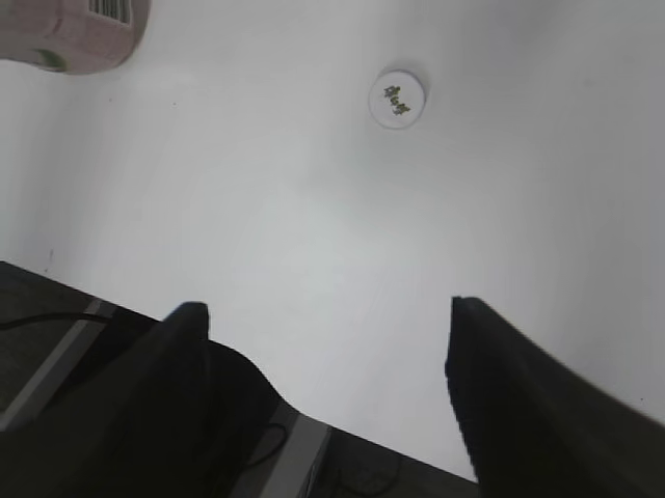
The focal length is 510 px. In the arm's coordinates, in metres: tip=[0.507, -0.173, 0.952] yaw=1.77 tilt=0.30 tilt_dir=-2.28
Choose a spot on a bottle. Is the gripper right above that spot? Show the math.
Bottle: pixel (73, 36)
Spot straight below the gripper: (379, 218)
Offset right in the picture ≈ -0.141 m
Offset up in the picture ≈ 0.091 m
Picture right, in the arm's axes = (cos(yaw), sin(yaw)) = (cos(1.77), sin(1.77)) = (-0.198, 0.980)
Picture up, in the arm's axes = (-sin(yaw), cos(yaw)) = (-0.980, -0.198)
Move = offset right × picture right + offset up × picture up = -0.141 × (-0.198, 0.980) + 0.091 × (-0.980, -0.198) = (-0.061, -0.156) m
Goal = tip + move = (0.507, -0.173) + (-0.061, -0.156) = (0.446, -0.329) m
Distance to move = √((-0.061)² + (-0.156)²) = 0.168 m
Lined up (within 0.02 m)? 0.168 ≥ 0.02, so no
